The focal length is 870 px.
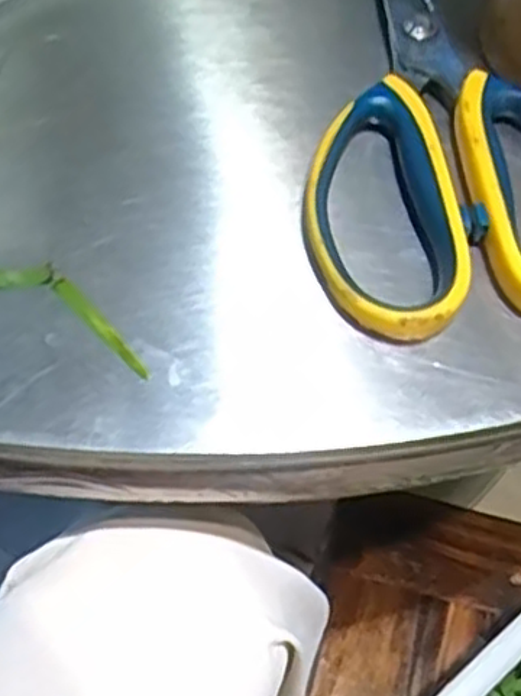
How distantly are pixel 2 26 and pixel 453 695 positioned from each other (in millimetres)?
337

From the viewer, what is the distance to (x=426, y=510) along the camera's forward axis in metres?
0.537

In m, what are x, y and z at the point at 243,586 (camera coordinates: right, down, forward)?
(-0.006, 0.081, 0.288)

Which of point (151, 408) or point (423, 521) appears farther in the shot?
point (423, 521)

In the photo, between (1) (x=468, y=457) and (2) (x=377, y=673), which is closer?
(1) (x=468, y=457)

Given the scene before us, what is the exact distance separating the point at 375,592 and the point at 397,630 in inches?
1.00

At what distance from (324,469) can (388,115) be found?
4.85 inches

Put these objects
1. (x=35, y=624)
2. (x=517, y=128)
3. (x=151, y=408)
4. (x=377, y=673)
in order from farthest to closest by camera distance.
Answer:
(x=377, y=673)
(x=517, y=128)
(x=35, y=624)
(x=151, y=408)

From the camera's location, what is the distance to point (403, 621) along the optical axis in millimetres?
501

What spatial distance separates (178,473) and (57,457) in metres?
0.035

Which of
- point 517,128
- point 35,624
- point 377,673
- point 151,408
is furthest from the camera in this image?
point 377,673

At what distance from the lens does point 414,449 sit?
257 millimetres

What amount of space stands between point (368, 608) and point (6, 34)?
357 mm

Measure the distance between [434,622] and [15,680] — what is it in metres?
0.300

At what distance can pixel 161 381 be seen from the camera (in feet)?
0.838

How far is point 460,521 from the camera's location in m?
0.536

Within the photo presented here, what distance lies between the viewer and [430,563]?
1.697ft

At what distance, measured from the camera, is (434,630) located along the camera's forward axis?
19.71 inches

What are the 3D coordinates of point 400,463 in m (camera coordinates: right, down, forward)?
(0.042, 0.035, 0.260)

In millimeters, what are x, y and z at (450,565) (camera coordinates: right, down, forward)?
(116, 133, 520)

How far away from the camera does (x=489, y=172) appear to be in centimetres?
28.5

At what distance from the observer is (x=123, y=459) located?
0.246m
